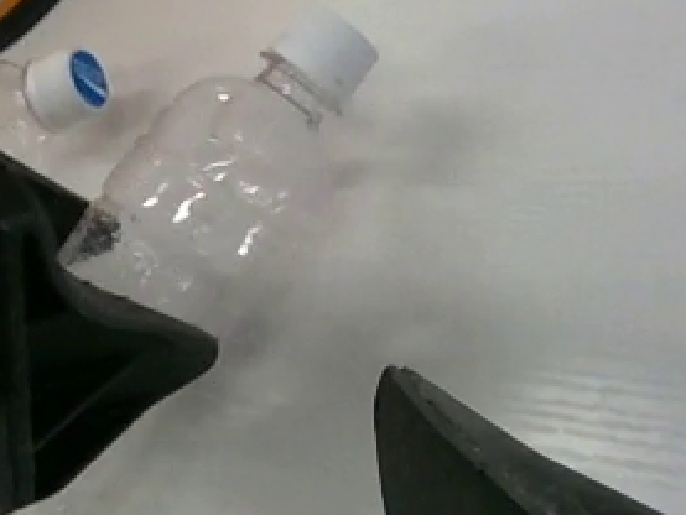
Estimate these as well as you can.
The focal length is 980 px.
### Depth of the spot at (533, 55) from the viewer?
35 cm or so.

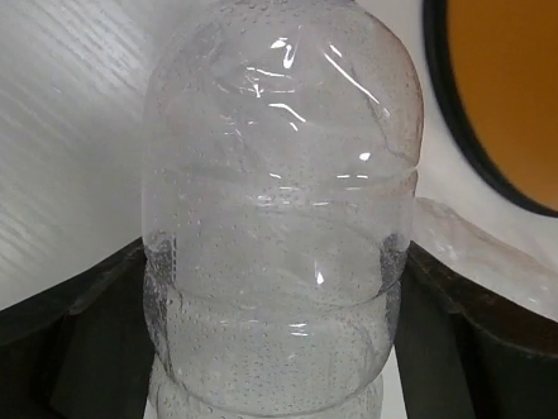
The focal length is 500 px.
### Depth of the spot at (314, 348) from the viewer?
11 cm or so.

